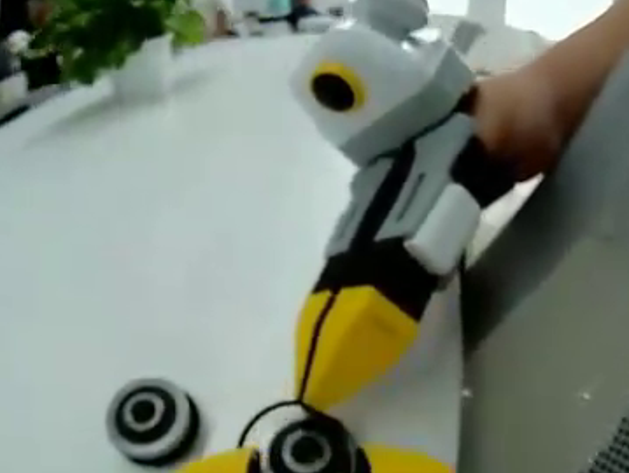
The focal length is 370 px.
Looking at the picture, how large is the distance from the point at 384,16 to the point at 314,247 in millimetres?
165

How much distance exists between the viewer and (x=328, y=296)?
0.498 feet

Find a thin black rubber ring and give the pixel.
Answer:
(254, 417)

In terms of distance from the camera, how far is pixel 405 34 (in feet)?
0.494

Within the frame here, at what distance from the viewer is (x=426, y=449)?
14.6 centimetres

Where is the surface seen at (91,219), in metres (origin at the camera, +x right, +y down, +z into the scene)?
(-0.212, -0.021, 0.311)

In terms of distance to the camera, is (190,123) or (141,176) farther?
(190,123)

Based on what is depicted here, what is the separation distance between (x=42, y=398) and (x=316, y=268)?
19.6cm

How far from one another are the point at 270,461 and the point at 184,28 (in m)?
0.788

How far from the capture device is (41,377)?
171mm

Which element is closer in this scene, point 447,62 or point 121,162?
point 447,62

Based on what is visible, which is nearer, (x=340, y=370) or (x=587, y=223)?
(x=340, y=370)

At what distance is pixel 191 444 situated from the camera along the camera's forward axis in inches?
5.72

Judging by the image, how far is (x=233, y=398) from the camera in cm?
17.0

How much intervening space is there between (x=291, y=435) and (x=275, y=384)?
43 millimetres

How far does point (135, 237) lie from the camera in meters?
0.286

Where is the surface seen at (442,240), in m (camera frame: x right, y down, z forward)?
(0.047, 0.001, 0.130)

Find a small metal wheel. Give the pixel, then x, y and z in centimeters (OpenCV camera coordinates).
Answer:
(309, 456), at (-0.1, 8.6, 12.8)

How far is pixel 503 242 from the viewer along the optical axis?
22.6 cm
